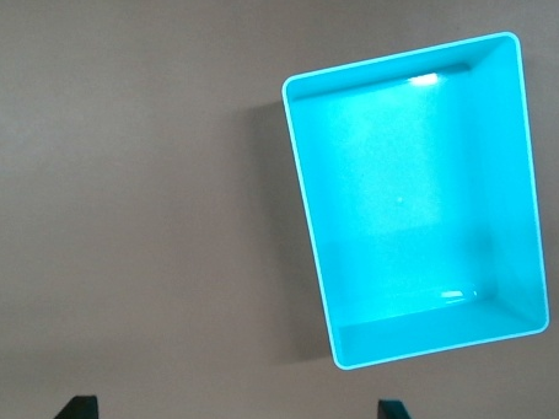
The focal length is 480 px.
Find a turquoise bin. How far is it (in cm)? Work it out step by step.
Pixel: (410, 141)
Edges: (308, 223), (534, 180)
Size in the image = √((534 − 308)² + (223 − 180)²) = 230 px
Real size ≈ 25.1 cm
Depth = focal length × real size ÷ size in the image = 480 × 25.1 ÷ 230 = 52.4 cm
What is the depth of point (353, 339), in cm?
57.0
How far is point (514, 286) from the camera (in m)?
0.553
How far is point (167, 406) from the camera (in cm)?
64.1
